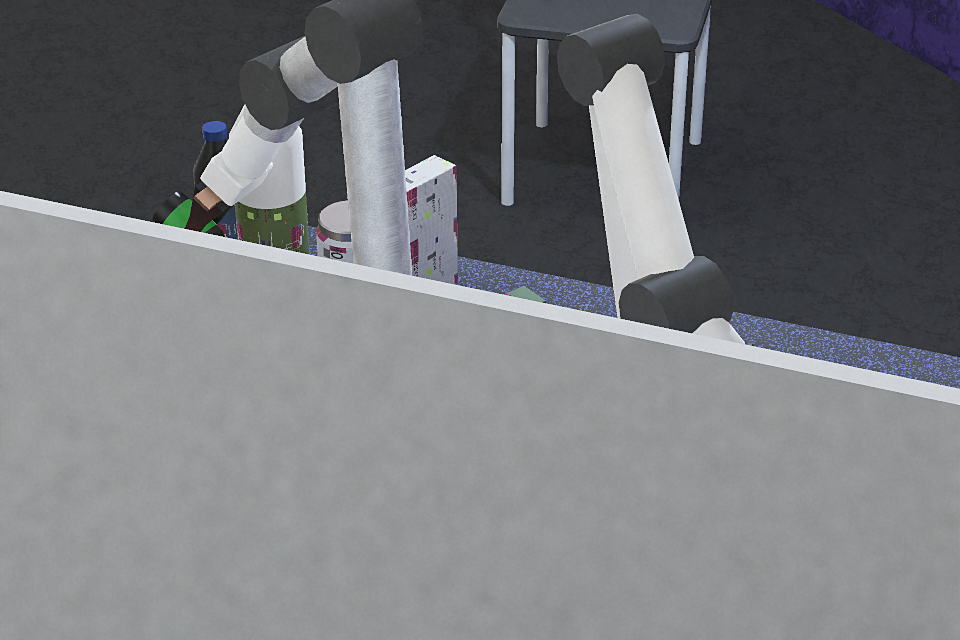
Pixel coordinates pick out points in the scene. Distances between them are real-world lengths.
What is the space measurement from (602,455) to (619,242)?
1.494 ft

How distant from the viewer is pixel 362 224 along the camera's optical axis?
2003mm

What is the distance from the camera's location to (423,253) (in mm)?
2379

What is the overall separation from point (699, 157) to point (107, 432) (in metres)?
3.00

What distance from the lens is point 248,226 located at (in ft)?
7.66

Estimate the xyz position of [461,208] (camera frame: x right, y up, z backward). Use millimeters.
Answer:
(-42, 255, -4380)

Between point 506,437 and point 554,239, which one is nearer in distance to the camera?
point 506,437

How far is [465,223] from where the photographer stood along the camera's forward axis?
4.33 metres

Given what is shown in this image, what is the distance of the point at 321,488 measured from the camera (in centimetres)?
168.5

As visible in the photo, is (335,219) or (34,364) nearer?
(34,364)

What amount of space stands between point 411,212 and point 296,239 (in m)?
0.15

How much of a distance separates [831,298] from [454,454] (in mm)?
2589

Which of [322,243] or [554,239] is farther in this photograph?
[554,239]

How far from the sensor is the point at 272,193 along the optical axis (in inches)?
90.51

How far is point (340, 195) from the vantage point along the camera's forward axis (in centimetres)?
442.8

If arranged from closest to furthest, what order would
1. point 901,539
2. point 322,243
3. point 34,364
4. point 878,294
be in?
1. point 901,539
2. point 34,364
3. point 322,243
4. point 878,294

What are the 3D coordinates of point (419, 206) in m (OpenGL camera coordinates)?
(-0.074, 0.139, -2.336)

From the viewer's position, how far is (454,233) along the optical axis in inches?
94.92

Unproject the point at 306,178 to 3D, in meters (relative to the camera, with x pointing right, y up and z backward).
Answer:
(-0.408, 0.332, -4.492)

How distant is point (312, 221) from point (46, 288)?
266.9 cm

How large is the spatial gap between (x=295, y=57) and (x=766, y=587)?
0.79 m

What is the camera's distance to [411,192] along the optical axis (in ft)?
7.59

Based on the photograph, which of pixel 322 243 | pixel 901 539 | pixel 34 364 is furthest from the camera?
pixel 322 243
